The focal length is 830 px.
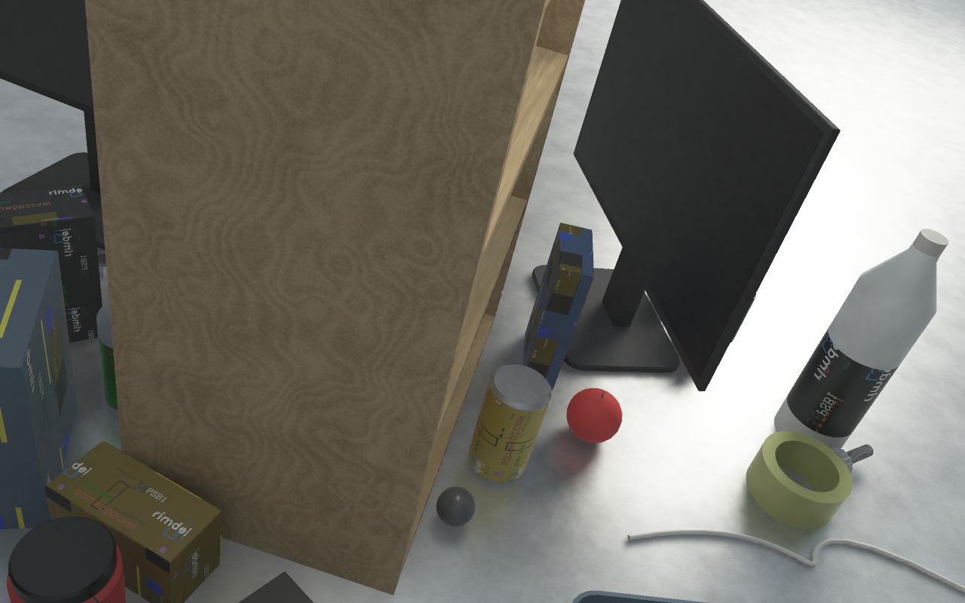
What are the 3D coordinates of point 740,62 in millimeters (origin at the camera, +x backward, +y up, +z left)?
(-863, 247, -268)

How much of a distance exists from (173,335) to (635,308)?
0.671 metres

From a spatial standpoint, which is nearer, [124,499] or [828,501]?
[124,499]

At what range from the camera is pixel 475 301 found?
822 mm

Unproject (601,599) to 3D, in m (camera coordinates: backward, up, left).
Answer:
(-0.790, -0.283, -0.113)

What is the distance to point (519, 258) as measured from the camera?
49.52 inches

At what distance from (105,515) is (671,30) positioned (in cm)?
80.9

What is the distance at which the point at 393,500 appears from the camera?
0.697m

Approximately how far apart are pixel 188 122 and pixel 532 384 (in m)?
0.452

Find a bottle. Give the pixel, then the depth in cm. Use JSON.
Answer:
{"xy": [865, 344], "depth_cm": 94.1}

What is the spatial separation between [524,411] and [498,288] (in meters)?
0.278

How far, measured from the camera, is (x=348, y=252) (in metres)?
0.561

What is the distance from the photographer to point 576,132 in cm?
164.9

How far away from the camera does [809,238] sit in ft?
4.934

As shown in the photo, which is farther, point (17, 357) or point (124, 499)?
point (124, 499)

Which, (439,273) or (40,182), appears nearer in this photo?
(439,273)

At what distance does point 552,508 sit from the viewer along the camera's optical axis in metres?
0.895

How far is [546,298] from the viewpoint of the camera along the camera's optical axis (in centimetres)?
97.9
